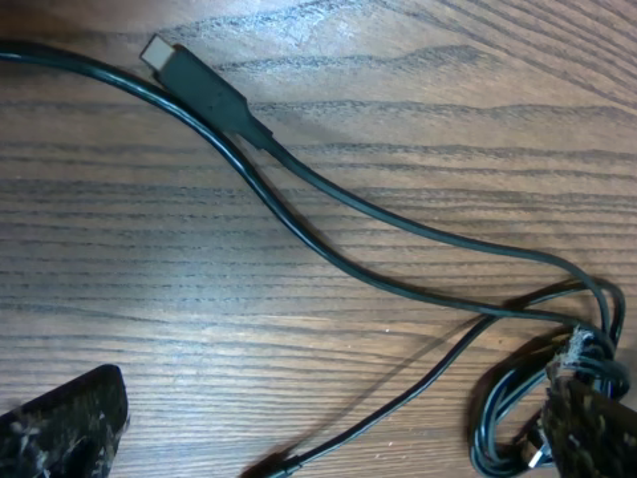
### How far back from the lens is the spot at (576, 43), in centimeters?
15.9 centimeters

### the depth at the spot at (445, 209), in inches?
7.0 inches

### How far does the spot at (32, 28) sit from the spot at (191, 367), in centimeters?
12.6 centimeters

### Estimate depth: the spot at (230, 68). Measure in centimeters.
13.0 centimeters

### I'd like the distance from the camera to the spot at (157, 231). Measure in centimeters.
14.7 centimeters

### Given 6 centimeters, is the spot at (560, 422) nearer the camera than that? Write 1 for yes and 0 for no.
0

